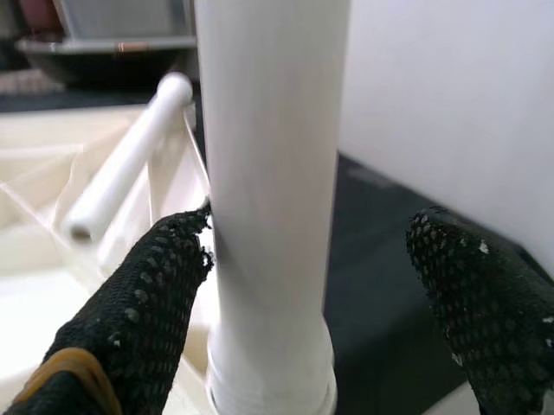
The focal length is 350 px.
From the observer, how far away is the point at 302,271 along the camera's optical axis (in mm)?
92

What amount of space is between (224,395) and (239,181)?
2.64 inches

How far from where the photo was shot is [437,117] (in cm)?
38.9

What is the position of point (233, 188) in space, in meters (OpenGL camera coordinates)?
(-0.010, 0.004, -0.083)

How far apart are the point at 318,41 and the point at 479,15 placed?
352 millimetres

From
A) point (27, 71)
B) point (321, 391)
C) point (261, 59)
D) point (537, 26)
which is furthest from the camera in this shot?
point (27, 71)

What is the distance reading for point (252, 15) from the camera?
2.55 inches

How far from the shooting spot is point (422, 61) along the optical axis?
38.6 centimetres

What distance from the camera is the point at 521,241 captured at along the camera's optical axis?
0.351m

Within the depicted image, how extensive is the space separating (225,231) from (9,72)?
99.7 centimetres

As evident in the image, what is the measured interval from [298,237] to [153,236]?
34 mm

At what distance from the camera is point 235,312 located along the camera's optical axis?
3.77 inches

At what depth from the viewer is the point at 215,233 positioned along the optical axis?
0.291 feet

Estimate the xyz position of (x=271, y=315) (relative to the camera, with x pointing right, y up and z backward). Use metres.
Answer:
(-0.002, -0.030, -0.094)

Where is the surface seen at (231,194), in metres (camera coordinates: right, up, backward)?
(-0.011, 0.002, -0.084)

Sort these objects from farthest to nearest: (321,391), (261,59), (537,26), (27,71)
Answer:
1. (27,71)
2. (537,26)
3. (321,391)
4. (261,59)

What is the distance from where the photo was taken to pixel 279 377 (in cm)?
10.1

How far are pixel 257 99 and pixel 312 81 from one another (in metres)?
0.012

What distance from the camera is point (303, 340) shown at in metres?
0.101

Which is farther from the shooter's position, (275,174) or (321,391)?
(321,391)

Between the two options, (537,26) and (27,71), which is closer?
(537,26)

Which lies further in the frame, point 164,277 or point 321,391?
point 321,391

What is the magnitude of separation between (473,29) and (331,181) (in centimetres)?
34.8
